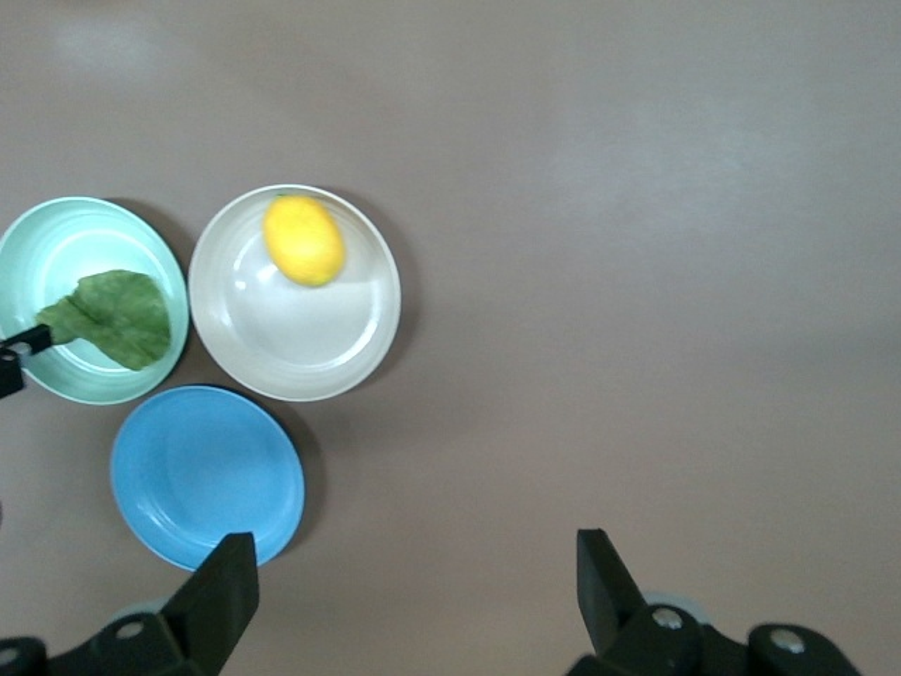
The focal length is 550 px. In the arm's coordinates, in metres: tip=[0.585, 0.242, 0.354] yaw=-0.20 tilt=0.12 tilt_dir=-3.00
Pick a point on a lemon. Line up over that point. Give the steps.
Lemon: pixel (301, 235)
Where the gripper would land: (481, 345)
Gap right in the picture ≈ -0.144 m
Gap up in the picture ≈ 0.100 m
Picture right, in the arm's axes = (cos(yaw), sin(yaw)) = (cos(-0.20), sin(-0.20)) = (0.980, -0.199)
Picture up, in the arm's axes = (-sin(yaw), cos(yaw)) = (0.199, 0.980)
Move = gap right × picture right + gap up × picture up = -0.144 × (0.980, -0.199) + 0.100 × (0.199, 0.980) = (-0.121, 0.127) m
Goal = tip + move = (0.585, 0.242) + (-0.121, 0.127) = (0.464, 0.369) m
Distance to move = √((-0.121)² + 0.127²) = 0.175 m
Lined up already (within 0.02 m)? 0.175 ≥ 0.02, so no
